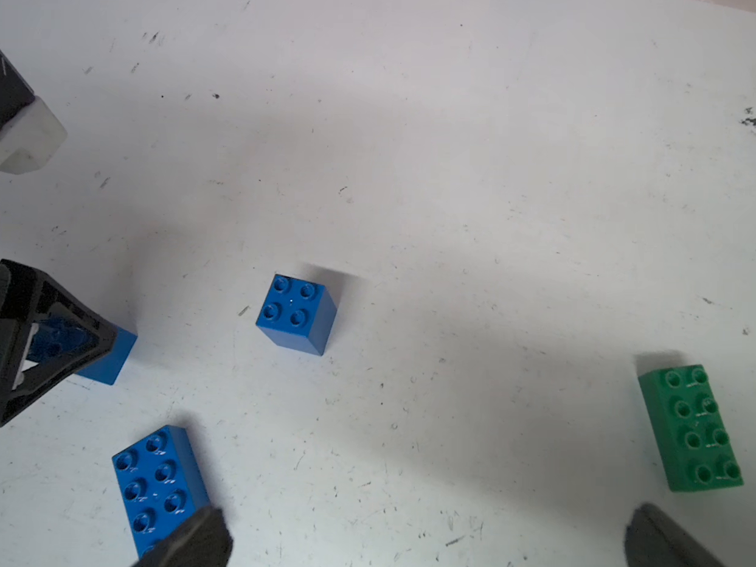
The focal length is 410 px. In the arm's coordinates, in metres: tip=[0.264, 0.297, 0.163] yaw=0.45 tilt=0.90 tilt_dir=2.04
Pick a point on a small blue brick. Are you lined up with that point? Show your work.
Small blue brick: pixel (157, 470)
Where the gripper would land if it went straight down: (436, 510)
Gap right in the image ≈ -0.151 m
Gap up in the image ≈ 0.018 m
Image right, in the arm's axes = (cos(yaw), sin(yaw)) = (cos(0.45), sin(0.45)) = (0.900, 0.435)
Image up, in the arm's axes = (-sin(yaw), cos(yaw)) = (-0.435, 0.900)
Move = gap right × image right + gap up × image up = -0.151 × (0.900, 0.435) + 0.018 × (-0.435, 0.900) = (-0.144, -0.049) m
New position = tip + move = (0.264, 0.297) + (-0.144, -0.049) = (0.120, 0.248) m
Distance to move = √((-0.144)² + (-0.049)²) = 0.152 m
Lined up (within 0.02 m)? 0.152 ≥ 0.02, so no
